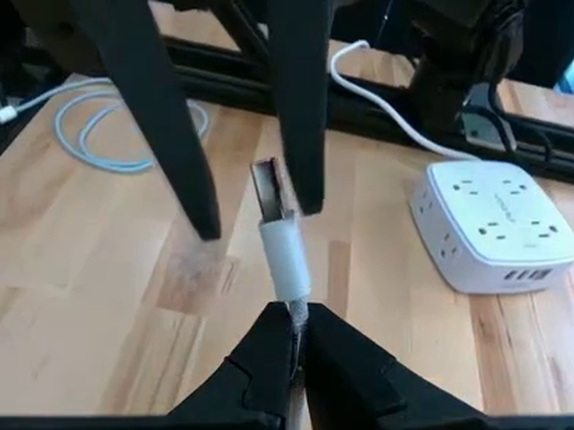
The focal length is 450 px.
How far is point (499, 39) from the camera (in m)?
0.354
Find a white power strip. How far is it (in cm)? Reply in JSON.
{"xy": [503, 247], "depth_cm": 31.9}
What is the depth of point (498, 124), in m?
0.415
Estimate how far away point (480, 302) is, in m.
0.339
